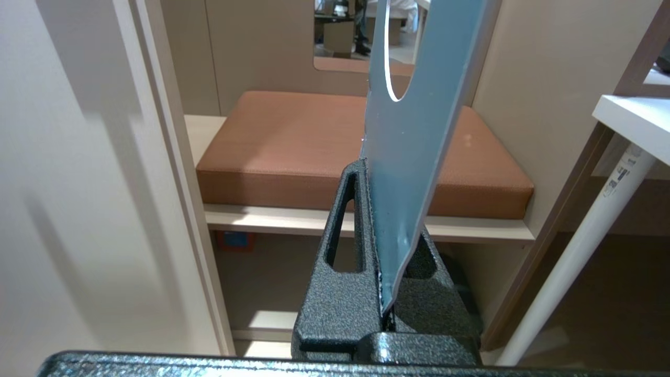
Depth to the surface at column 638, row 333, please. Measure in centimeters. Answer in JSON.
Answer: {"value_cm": 97}
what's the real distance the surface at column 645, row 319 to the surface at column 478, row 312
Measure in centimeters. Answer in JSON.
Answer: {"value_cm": 60}
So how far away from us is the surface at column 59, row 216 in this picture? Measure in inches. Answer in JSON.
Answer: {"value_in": 20}
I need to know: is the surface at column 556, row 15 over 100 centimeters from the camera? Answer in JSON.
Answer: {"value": false}
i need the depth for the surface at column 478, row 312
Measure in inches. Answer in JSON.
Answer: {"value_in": 34}
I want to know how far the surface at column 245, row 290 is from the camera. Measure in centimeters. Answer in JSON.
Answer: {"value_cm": 91}
